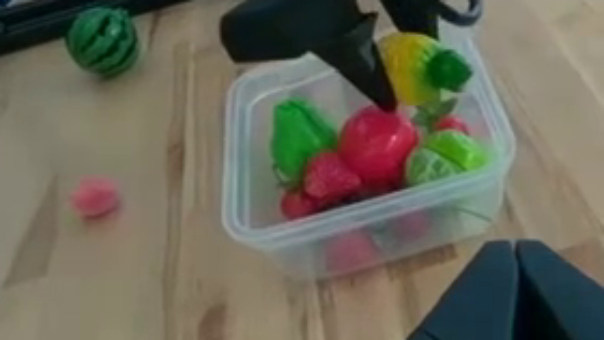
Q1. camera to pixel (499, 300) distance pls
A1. about 80mm

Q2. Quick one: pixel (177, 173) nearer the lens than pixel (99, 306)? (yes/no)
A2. no

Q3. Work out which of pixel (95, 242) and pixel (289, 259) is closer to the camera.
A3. pixel (289, 259)

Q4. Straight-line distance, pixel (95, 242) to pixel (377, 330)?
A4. about 226mm

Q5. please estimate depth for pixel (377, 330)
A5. about 391mm

